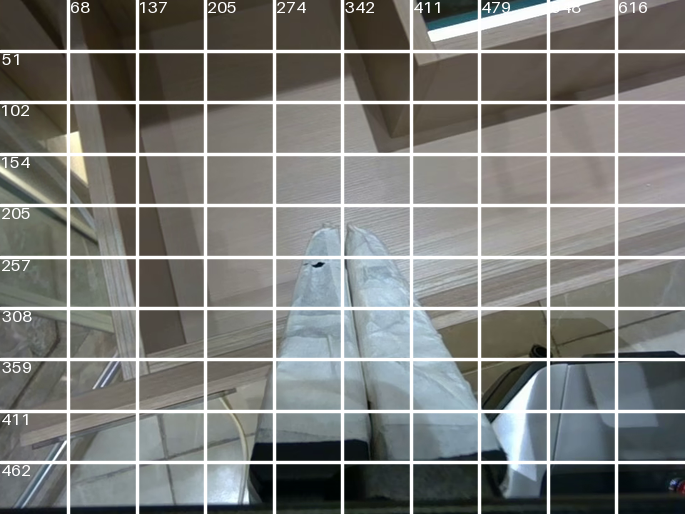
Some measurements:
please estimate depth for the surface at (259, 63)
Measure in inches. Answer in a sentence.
Its depth is about 17.7 inches.

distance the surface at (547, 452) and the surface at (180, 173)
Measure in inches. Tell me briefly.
16.7 inches

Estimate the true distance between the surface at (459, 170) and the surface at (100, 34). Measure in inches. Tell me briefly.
Just about 13.3 inches.

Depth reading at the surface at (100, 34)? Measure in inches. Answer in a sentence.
It's roughly 14.6 inches from the lens.

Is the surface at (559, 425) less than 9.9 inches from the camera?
no

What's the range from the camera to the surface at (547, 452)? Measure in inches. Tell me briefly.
Maybe 17.4 inches.

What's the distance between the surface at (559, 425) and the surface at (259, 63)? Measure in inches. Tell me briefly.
Approximately 17.5 inches.

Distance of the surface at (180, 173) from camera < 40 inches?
yes

